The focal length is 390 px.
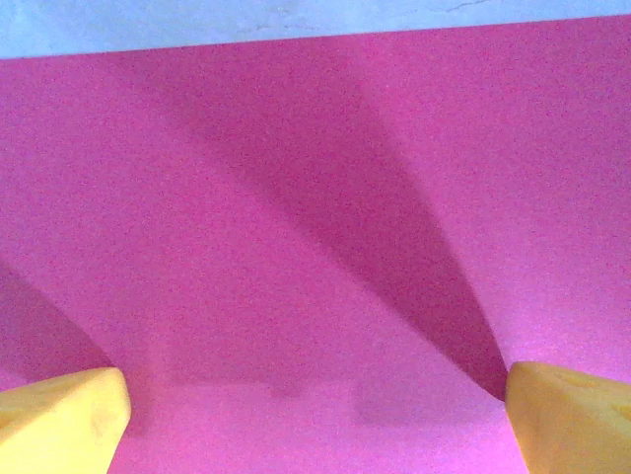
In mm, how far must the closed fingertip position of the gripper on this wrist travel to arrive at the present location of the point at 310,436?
13

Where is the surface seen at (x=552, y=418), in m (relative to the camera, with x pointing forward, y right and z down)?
(0.076, 0.048, 0.036)

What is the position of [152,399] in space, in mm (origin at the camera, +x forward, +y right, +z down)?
(92, -38, 39)

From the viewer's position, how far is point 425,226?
84 mm

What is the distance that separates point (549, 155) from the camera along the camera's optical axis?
81 millimetres

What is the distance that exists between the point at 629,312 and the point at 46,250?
13.3cm

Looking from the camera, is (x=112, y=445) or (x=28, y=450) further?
(x=112, y=445)

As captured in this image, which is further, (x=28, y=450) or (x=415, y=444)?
(x=415, y=444)

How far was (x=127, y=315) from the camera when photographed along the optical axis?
8.8cm

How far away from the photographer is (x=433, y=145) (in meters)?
0.081

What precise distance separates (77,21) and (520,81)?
9.0 cm

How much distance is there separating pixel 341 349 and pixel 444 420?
0.104 ft

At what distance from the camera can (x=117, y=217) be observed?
8.4 centimetres

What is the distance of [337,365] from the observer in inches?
3.57

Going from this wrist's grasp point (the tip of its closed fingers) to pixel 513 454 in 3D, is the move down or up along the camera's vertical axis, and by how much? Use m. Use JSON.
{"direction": "down", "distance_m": 0.019}

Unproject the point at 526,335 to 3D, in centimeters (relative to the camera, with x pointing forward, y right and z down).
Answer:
(8.9, 5.0, 2.3)

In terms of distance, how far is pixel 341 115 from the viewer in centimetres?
8.0

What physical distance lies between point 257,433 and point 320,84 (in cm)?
8.2

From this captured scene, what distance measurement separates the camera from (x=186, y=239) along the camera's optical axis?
0.278 feet

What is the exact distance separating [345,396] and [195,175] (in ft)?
0.202

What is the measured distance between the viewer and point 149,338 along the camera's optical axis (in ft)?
0.292

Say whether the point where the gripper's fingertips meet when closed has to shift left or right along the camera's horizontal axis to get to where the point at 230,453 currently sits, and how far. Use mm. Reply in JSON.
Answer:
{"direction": "left", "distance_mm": 21}

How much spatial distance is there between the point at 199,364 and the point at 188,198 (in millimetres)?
39

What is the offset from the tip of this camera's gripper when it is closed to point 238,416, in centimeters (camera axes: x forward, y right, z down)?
(0.0, -1.8, 0.8)

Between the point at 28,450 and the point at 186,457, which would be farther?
the point at 186,457
